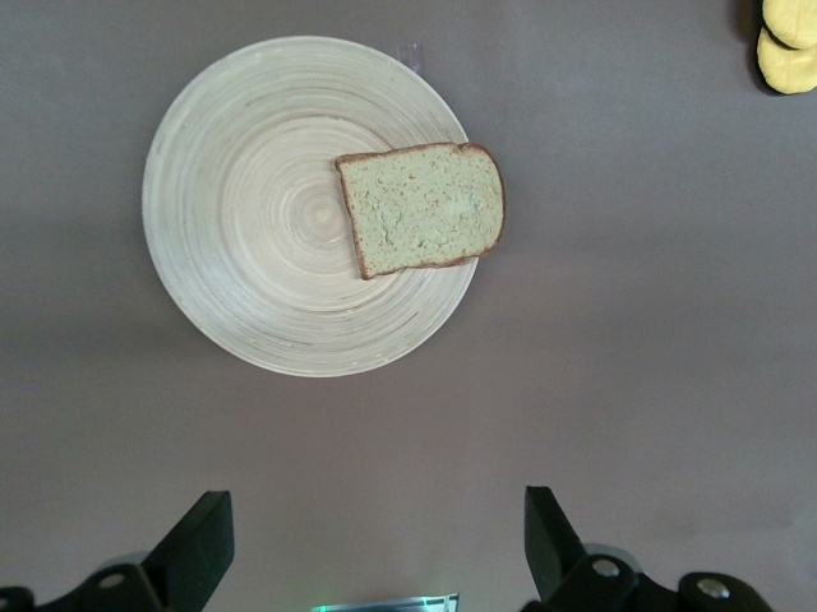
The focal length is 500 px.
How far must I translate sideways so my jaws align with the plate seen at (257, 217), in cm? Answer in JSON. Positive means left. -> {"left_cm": 13.6}
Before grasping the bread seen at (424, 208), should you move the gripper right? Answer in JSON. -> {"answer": true}
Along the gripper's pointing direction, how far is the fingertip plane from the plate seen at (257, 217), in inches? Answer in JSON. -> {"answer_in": 12.2}
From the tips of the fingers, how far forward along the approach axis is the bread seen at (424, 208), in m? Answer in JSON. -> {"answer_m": 0.298}
